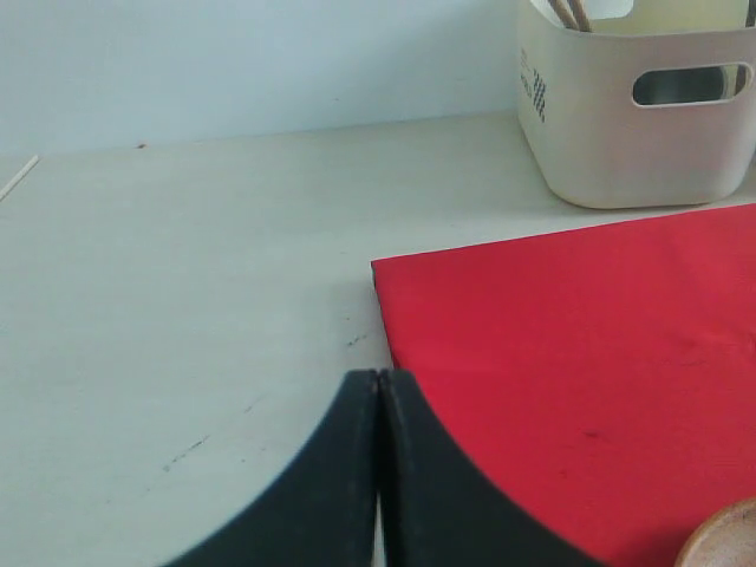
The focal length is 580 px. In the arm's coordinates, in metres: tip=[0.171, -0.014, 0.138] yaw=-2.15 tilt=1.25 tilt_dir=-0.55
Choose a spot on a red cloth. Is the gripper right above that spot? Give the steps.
Red cloth: pixel (584, 359)
Where the gripper would land: below the image
Gap right in the image ≈ 0.104 m
Gap up in the image ≈ 0.150 m
Image right, in the arm's axes = (cos(yaw), sin(yaw)) = (cos(-2.15), sin(-2.15)) = (-0.547, -0.837)
Image up, in the arm's axes = (-sin(yaw), cos(yaw)) = (0.837, -0.547)
Move = gap right · image right + gap up · image up = 0.104 · (-0.547, -0.837) + 0.150 · (0.837, -0.547) = (0.069, -0.169) m
Target = tip + move = (0.171, -0.014) + (0.069, -0.169) = (0.240, -0.183) m
Length of the move = √(0.069² + (-0.169)²) = 0.183 m
Lined up (within 0.02 m)? 0.183 ≥ 0.02, so no
